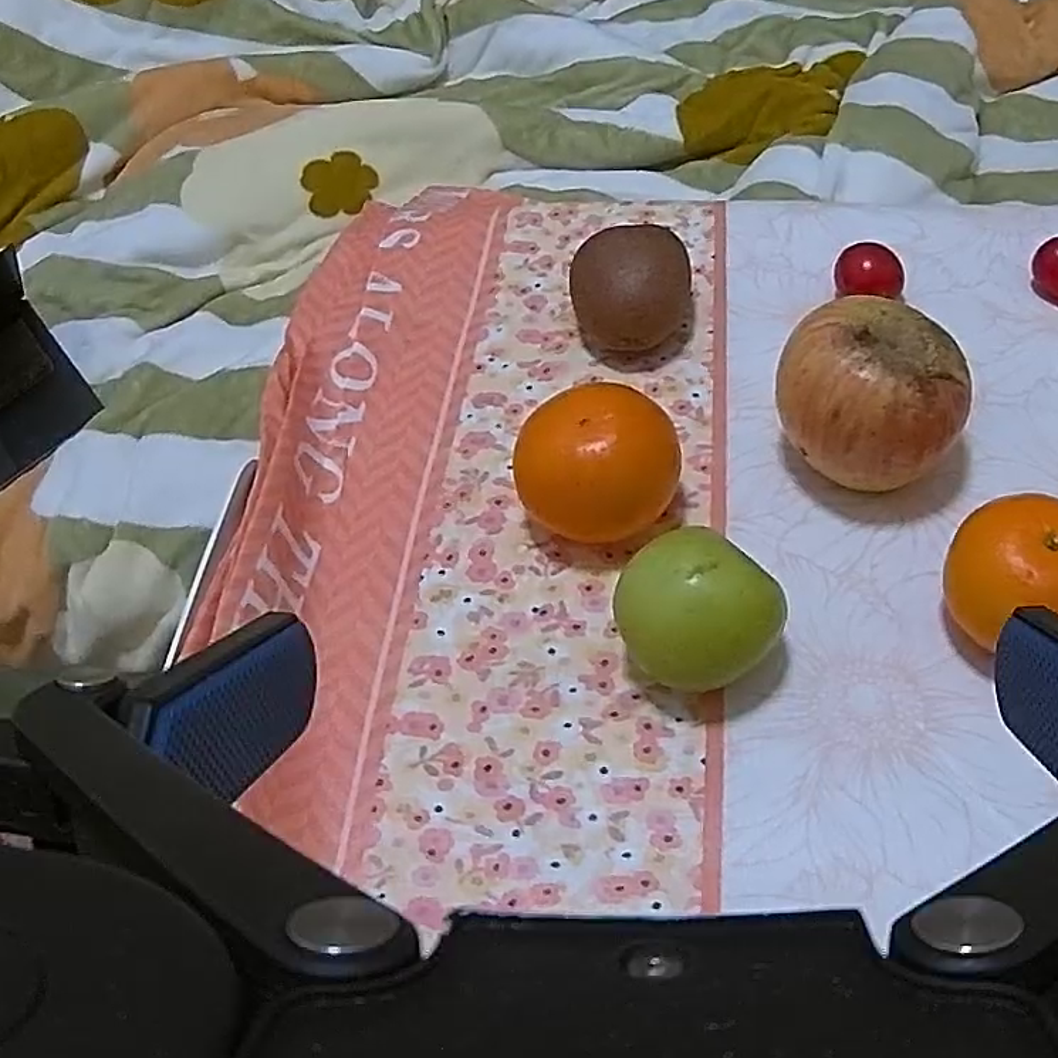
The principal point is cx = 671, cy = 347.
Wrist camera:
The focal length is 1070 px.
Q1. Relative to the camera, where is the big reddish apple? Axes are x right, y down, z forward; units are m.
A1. (0.073, 0.004, 0.356)

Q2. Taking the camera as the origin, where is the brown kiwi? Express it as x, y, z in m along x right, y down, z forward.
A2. (-0.013, -0.039, 0.442)

